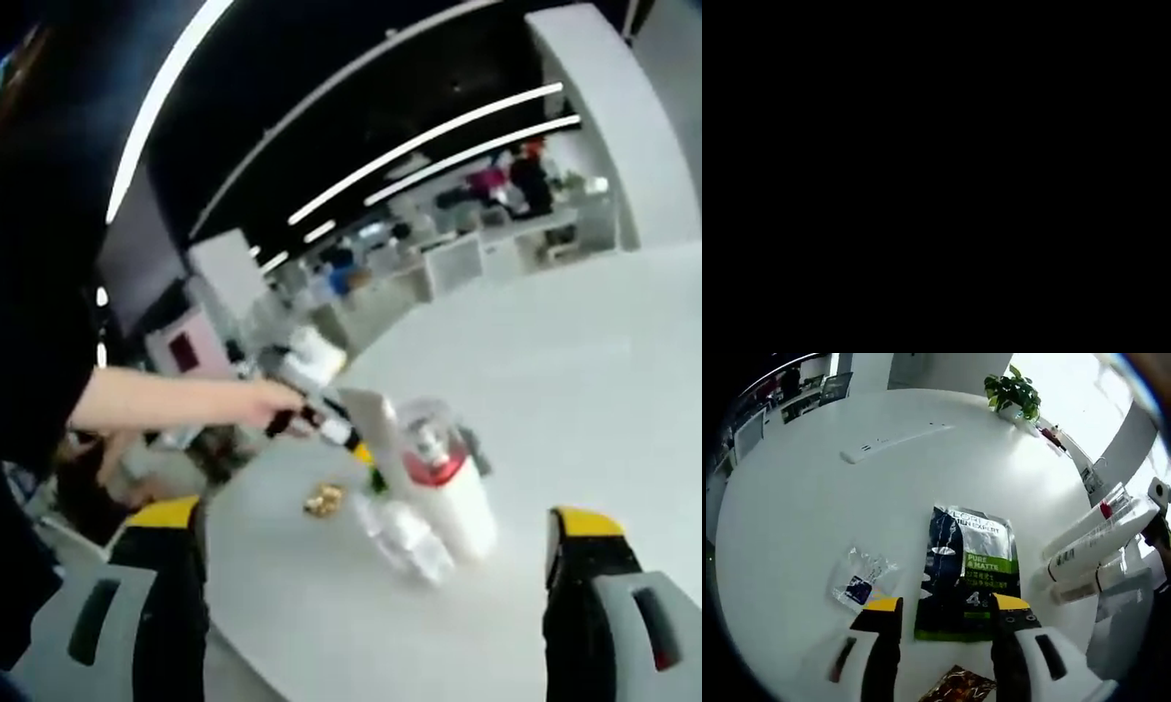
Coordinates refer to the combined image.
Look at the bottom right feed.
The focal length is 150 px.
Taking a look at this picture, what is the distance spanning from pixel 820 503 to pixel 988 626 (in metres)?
0.248

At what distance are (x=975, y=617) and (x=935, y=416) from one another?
1.634 feet

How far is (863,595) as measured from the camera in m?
0.120

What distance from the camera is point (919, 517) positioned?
0.591 feet

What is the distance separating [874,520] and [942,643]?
0.148 m

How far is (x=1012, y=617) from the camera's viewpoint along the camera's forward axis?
7.3 centimetres

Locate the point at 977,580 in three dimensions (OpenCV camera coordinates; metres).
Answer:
(0.039, 0.056, 0.154)

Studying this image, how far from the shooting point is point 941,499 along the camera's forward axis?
0.203 metres

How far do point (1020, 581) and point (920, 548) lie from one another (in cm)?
13.1

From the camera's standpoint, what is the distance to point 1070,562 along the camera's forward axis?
0.119 meters

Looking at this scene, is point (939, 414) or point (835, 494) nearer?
point (835, 494)

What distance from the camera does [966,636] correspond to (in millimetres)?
122

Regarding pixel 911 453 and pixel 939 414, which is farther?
pixel 939 414

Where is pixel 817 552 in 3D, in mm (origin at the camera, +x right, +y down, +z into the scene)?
(-135, 27, 126)

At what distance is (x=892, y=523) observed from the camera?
0.168m

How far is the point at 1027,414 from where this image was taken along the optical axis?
606 mm

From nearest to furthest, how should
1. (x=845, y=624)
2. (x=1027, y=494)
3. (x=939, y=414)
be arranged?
(x=845, y=624), (x=1027, y=494), (x=939, y=414)
